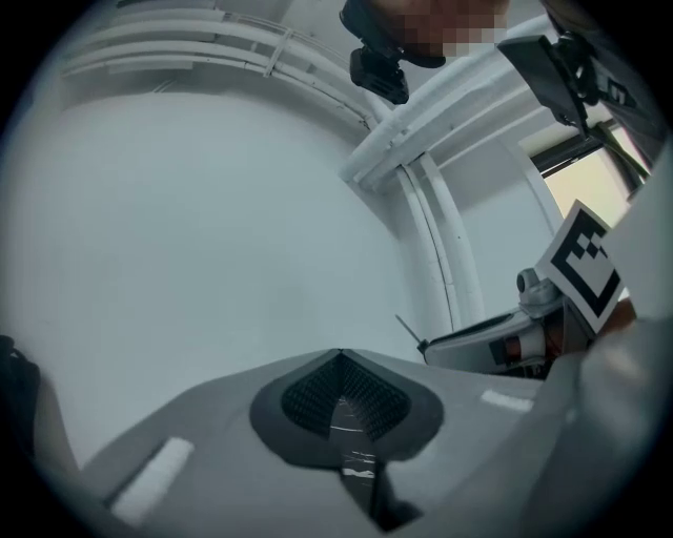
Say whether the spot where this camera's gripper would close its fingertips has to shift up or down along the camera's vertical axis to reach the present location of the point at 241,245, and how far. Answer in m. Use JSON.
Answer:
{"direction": "up", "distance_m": 0.145}

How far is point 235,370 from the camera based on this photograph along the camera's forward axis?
0.43 metres

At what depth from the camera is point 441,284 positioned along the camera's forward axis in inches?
30.75

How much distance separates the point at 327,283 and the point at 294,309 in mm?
203

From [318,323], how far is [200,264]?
514mm

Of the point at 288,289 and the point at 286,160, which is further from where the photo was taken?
the point at 286,160

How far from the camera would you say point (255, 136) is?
28.42 inches

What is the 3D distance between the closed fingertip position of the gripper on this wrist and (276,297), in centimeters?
54.0

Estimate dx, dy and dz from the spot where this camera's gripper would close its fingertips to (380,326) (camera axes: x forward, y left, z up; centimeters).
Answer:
(75.3, -24.1, -27.8)

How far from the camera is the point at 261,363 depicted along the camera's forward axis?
484 mm

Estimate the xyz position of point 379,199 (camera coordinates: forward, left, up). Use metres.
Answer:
(1.270, -0.364, 0.601)

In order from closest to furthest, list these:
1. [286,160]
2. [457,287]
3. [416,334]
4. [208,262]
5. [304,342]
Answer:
[208,262] < [304,342] < [457,287] < [286,160] < [416,334]

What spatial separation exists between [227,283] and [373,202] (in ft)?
3.76

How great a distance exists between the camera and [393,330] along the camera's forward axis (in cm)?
92.5

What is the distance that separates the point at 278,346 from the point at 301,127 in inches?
58.24

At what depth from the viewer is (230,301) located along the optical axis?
488mm

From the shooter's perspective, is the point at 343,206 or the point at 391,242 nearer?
the point at 343,206

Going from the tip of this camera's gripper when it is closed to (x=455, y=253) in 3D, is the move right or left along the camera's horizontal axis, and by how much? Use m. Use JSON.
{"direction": "right", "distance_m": 0.659}

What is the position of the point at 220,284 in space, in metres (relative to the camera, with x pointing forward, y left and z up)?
(0.481, 0.408, -0.054)

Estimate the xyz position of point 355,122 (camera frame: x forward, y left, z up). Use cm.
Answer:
(134.1, -20.8, 158.7)

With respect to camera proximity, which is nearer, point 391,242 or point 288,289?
point 288,289

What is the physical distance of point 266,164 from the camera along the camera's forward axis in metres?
0.72

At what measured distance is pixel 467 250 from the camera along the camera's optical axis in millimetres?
673

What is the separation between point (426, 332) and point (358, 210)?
0.99m

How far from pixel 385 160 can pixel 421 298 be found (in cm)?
101.5

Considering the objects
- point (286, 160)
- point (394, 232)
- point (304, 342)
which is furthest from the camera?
point (394, 232)

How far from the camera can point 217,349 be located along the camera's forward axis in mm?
416
